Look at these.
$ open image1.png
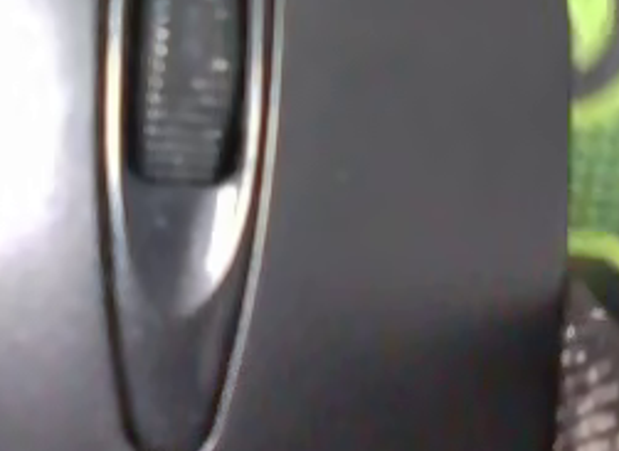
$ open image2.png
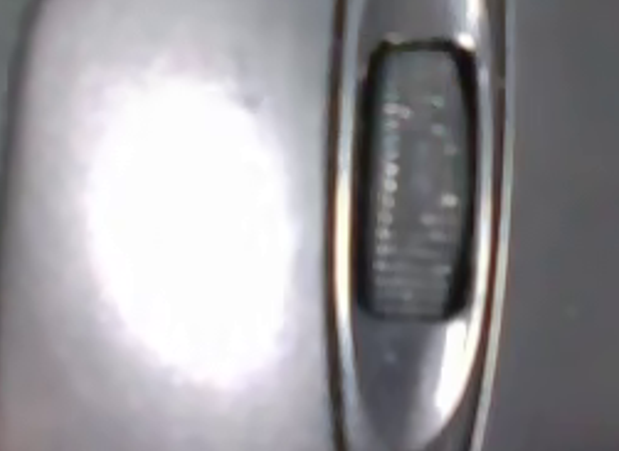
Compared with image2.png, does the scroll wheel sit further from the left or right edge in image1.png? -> Right
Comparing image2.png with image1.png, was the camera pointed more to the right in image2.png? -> No
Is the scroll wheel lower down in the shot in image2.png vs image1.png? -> Yes
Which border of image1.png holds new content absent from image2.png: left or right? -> Right
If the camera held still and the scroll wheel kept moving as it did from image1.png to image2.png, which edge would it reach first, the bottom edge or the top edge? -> The bottom edge
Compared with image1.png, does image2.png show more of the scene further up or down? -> Up
